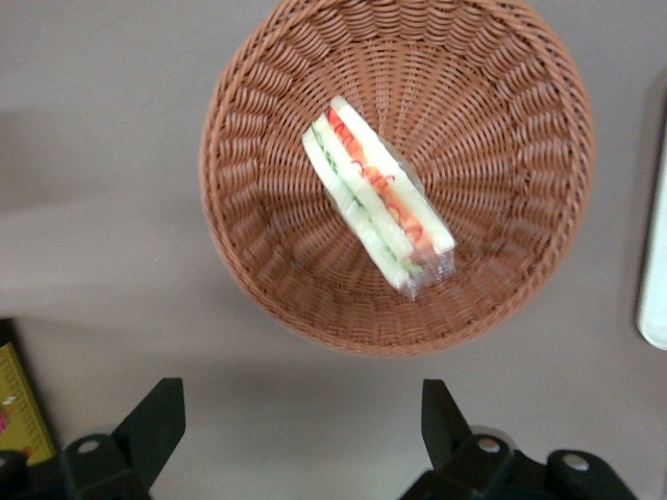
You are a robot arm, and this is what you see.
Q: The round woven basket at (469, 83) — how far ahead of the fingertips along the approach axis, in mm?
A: 180 millimeters
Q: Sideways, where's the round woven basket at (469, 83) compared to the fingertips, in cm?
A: 11.7 centimeters to the right
